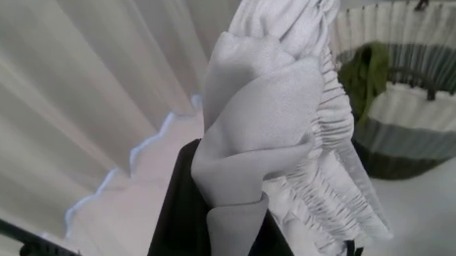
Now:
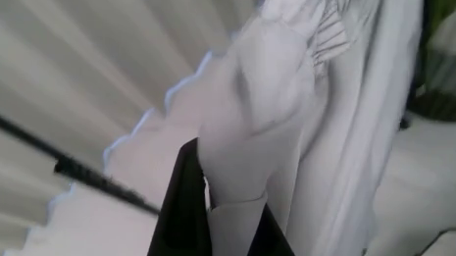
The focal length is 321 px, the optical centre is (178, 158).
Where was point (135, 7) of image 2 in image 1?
[100, 74]
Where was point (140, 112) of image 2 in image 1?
[104, 171]
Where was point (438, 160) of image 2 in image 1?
[387, 214]
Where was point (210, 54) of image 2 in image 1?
[172, 115]
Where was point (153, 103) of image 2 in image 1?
[117, 163]
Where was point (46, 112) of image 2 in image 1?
[6, 176]
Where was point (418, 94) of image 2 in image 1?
[362, 155]
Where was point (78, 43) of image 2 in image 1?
[43, 108]
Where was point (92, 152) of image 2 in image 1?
[54, 215]
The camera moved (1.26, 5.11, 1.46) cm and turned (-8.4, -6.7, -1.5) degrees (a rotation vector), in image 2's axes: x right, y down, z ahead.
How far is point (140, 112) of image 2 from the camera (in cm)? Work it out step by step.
Same point in image 1: (104, 171)
Lens distortion: small
Without the rotation = (104, 171) rotated by (8.4, 6.7, 1.5) degrees = (143, 123)
Parallax in y = 123 - 112 = 11 px
Pixels from centre = 123 - 158 = -35 px
Depth = (focal length * move down - pixels from centre * move ahead) / parallax = (321 * 5.11 - (-35) * 1.46) / 11 = (1640.31 - (-51.1)) / 11 = 1691.41 / 11 = 153.8 cm
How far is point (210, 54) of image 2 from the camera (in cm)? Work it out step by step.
Same point in image 1: (172, 115)
Lens distortion: small
Without the rotation = (172, 115) rotated by (8.4, 6.7, 1.5) degrees = (212, 66)
Parallax in y = 66 - 54 = 12 px
Pixels from centre = 66 - 158 = -92 px
Depth = (focal length * move down - pixels from centre * move ahead) / parallax = (321 * 5.11 - (-92) * 1.46) / 12 = (1640.31 - (-134.32)) / 12 = 1774.63 / 12 = 147.9 cm
